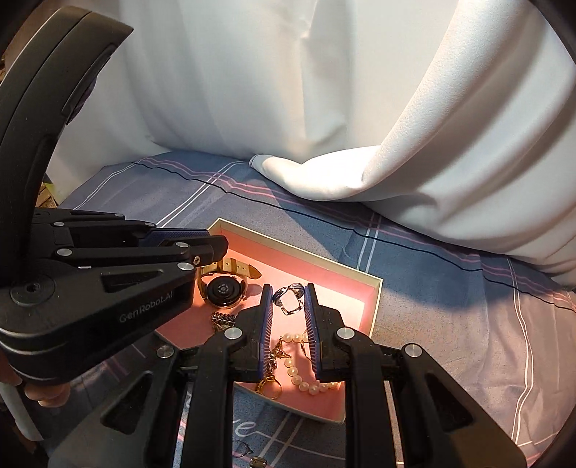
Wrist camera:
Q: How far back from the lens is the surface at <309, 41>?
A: 222 mm
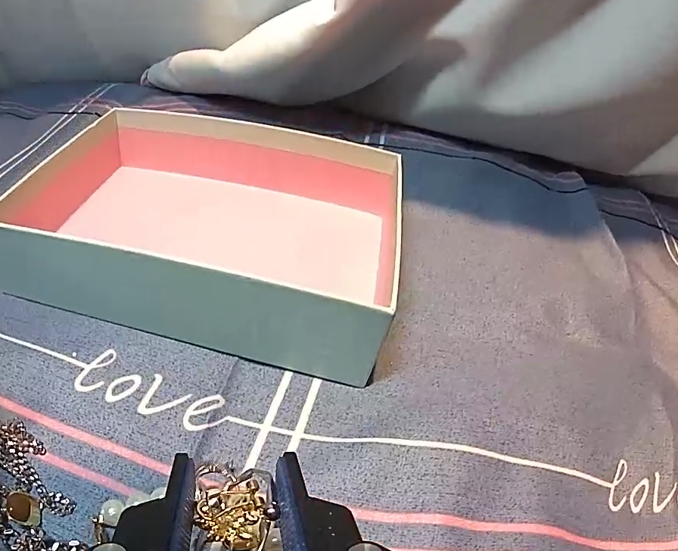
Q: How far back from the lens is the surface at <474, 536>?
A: 149 mm
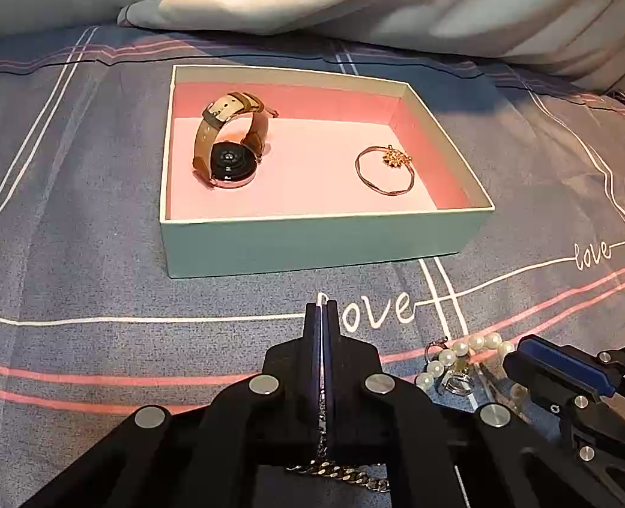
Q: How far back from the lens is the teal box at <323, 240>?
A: 193 mm
